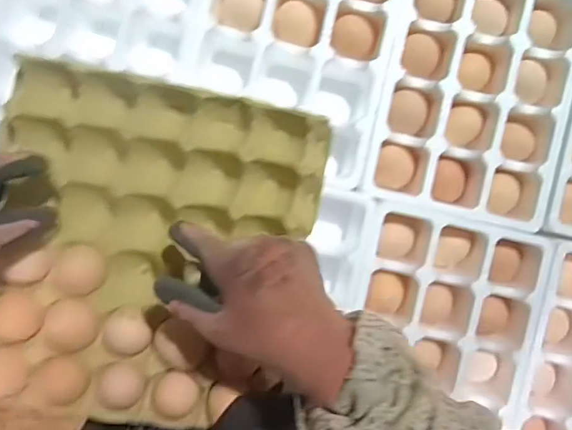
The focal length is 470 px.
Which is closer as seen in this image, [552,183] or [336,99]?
[552,183]

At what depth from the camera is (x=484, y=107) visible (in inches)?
18.77

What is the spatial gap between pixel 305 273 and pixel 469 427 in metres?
0.150

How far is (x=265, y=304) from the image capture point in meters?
0.292

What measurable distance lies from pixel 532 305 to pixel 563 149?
159 millimetres

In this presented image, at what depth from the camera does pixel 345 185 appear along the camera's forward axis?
1.506ft

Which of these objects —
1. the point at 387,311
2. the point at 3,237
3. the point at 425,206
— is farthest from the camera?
the point at 387,311

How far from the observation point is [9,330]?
41.1cm

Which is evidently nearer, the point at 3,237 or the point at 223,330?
the point at 223,330

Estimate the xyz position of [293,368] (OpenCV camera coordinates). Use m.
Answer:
(0.005, 0.094, 0.295)

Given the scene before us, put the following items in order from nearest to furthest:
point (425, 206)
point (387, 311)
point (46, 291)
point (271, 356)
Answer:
point (271, 356) → point (46, 291) → point (425, 206) → point (387, 311)

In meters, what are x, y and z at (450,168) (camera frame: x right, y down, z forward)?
(0.175, -0.049, 0.494)

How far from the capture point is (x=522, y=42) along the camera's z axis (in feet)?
1.463

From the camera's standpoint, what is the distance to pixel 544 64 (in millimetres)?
489

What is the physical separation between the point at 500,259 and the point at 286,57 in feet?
1.038

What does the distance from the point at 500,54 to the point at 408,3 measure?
0.107 meters

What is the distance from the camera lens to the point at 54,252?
1.338 feet

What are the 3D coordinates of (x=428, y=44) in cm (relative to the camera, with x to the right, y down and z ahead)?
(14.6, -17.4, 47.1)

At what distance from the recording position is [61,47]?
1.449 feet

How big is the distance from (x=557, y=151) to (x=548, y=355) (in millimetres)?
226

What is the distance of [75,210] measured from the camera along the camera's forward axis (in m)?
0.414

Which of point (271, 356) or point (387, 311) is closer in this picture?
point (271, 356)

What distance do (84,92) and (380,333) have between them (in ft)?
1.056
